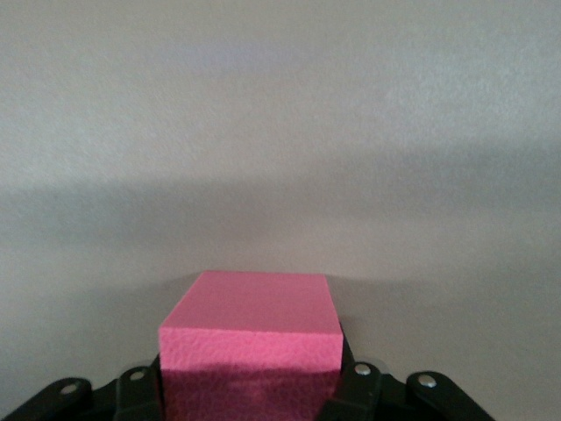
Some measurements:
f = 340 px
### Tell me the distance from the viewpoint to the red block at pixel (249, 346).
Roughly 4.4 inches.

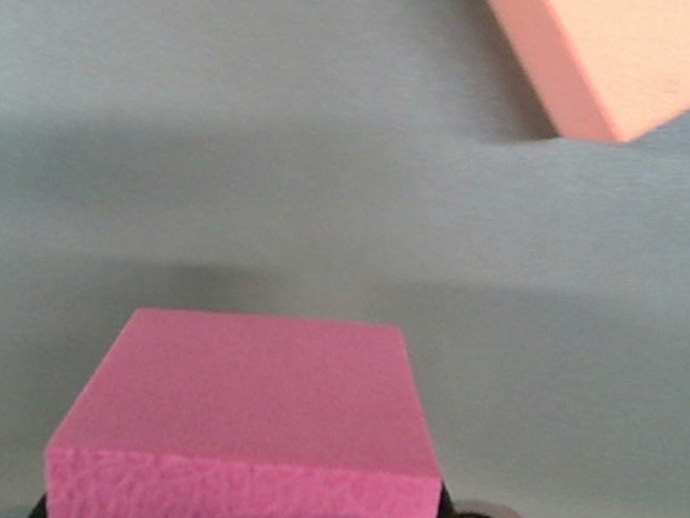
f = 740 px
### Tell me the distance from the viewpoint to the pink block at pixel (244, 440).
Roughly 4.5 inches.

